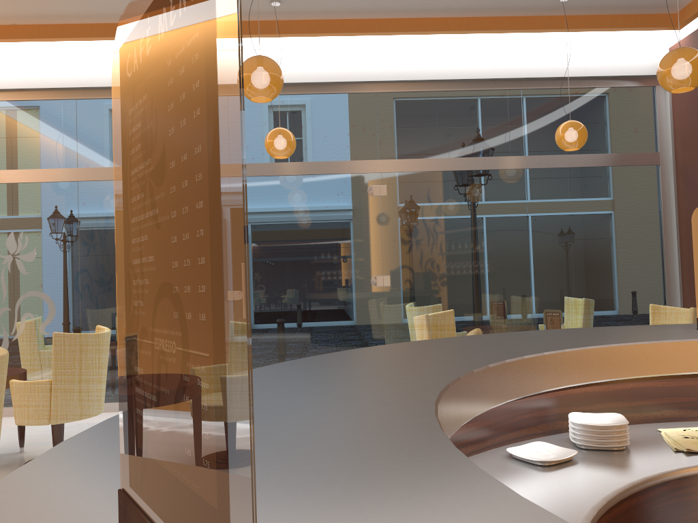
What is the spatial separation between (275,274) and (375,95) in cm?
228

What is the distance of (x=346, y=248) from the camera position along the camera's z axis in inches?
262

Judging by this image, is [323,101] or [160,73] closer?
[160,73]

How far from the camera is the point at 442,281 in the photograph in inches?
263

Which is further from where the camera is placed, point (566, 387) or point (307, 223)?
point (307, 223)

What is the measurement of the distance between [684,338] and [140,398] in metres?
1.74

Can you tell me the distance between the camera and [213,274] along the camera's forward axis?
0.31m

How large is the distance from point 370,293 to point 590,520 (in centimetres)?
547

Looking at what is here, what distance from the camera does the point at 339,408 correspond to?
0.96 m

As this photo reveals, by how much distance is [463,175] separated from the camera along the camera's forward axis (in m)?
6.73

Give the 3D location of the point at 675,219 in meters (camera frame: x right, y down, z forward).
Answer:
(3.64, -0.47, 6.74)

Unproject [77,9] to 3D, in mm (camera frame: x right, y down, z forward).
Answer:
(-2594, -2412, 5773)

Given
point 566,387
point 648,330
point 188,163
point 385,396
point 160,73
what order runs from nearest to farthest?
1. point 188,163
2. point 160,73
3. point 385,396
4. point 566,387
5. point 648,330

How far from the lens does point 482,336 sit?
80.1 inches

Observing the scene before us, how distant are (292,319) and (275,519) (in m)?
6.12

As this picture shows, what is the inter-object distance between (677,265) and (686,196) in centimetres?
77

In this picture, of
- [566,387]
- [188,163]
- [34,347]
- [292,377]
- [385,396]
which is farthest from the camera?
[34,347]

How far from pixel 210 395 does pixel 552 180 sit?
694cm

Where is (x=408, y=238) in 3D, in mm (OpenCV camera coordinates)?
(659, -252, 6682)

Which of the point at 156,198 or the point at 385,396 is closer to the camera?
the point at 156,198

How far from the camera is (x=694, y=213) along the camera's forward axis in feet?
6.62

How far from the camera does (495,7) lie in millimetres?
6051

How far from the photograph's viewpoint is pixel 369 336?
6.62 meters
